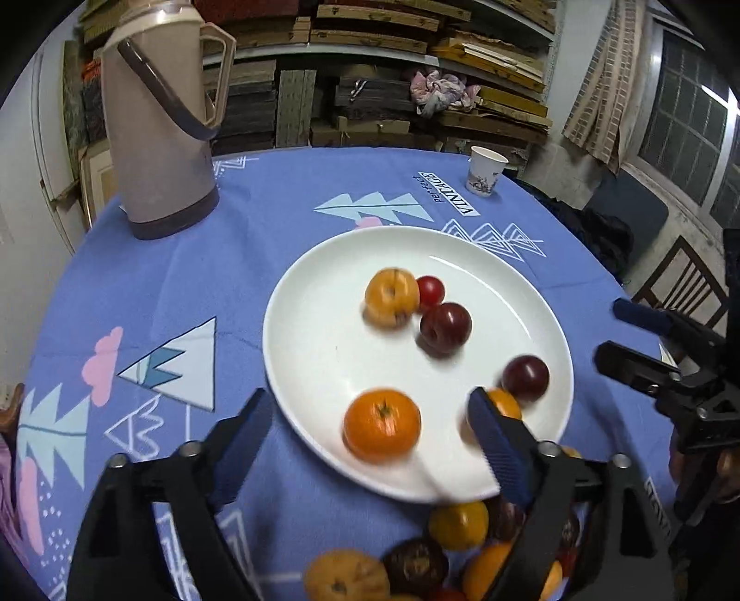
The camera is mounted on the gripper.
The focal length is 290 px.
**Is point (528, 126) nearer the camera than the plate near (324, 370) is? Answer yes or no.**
no

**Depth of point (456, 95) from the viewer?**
approximately 101.3 centimetres

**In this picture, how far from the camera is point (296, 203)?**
approximately 37.6 centimetres

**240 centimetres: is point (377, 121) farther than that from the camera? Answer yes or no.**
no

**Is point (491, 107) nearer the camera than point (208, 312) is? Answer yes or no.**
no

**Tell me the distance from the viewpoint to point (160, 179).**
approximately 25.6 centimetres

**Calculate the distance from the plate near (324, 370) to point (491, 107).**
approximately 150.2 centimetres

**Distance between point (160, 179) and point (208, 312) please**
approximately 20.7 centimetres

